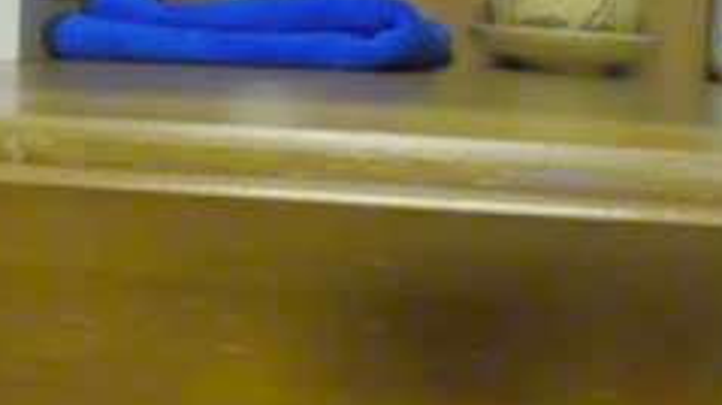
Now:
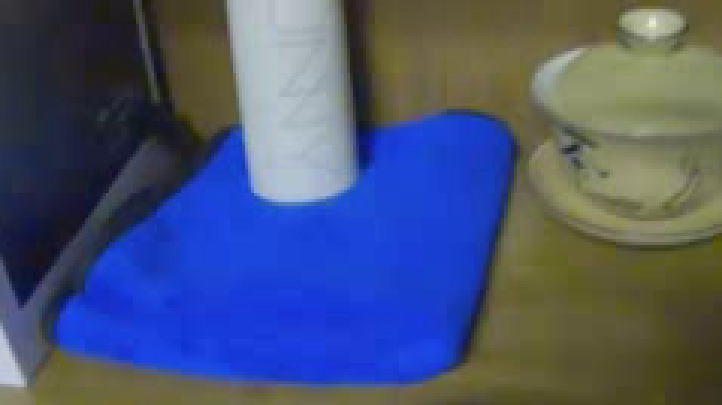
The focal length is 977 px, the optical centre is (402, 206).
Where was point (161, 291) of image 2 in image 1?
[161, 8]
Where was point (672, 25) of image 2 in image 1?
out of view
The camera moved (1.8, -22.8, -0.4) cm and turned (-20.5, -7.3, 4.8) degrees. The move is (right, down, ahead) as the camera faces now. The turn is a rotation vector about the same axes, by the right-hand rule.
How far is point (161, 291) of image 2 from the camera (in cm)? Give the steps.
Match in image 1: (161, 8)
Lens distortion: too large to triangulate
Estimated depth ≈ 31.0 cm
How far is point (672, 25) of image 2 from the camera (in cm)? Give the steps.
Match in image 1: out of view, so can't triangulate
Estimated depth ≈ 33.4 cm
